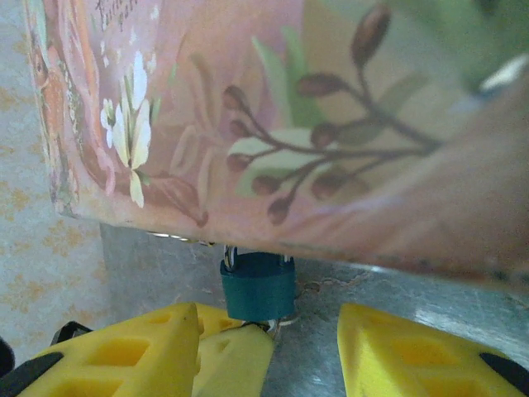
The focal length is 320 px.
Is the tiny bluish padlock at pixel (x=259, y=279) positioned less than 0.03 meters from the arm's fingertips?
yep

